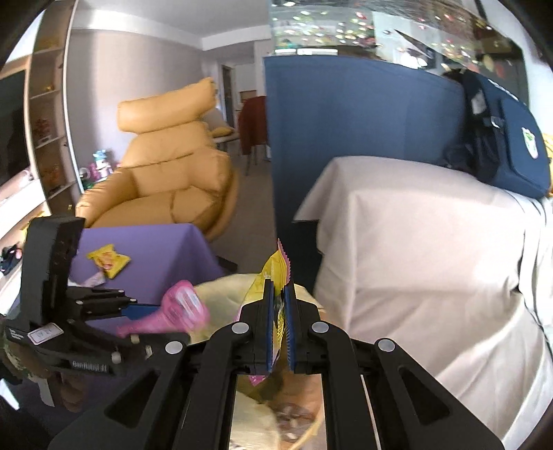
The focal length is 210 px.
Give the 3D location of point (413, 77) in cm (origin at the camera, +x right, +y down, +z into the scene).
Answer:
(34.8, -39.5, 35.1)

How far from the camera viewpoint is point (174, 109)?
974 mm

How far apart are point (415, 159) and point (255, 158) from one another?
261.7 centimetres

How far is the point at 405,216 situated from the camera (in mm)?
293

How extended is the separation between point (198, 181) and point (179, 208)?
0.127 meters

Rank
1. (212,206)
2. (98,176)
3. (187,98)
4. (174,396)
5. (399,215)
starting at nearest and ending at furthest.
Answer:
(174,396) < (399,215) < (212,206) < (187,98) < (98,176)

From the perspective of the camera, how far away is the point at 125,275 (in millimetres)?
360

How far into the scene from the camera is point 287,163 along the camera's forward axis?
545 mm

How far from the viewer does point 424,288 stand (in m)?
0.352

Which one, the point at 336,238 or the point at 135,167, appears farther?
the point at 135,167

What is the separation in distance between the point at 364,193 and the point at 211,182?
1.812 feet

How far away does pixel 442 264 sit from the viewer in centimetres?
31.7

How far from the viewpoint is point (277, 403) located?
157mm

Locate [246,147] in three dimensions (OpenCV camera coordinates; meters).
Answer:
(-0.313, -0.891, 2.098)

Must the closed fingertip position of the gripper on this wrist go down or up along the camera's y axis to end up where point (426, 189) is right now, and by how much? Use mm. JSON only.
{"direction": "up", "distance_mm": 109}

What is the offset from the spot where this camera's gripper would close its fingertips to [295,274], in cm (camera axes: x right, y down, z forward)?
(6.6, 11.2, 62.8)

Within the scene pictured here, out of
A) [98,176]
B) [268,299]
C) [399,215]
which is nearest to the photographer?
[268,299]

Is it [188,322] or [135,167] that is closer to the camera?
[188,322]

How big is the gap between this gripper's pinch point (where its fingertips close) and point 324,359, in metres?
0.067

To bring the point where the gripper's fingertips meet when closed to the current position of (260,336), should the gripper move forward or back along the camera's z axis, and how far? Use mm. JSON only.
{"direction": "back", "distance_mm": 54}

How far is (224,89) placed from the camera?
4.259 metres

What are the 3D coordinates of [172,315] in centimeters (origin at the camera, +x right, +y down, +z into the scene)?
(-10.1, 7.9, 17.8)

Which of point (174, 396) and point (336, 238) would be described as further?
point (336, 238)

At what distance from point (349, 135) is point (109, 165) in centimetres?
257.9

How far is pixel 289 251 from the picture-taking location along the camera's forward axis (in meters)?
0.704

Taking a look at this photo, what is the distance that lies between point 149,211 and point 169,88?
10.803ft

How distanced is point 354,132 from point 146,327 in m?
0.556
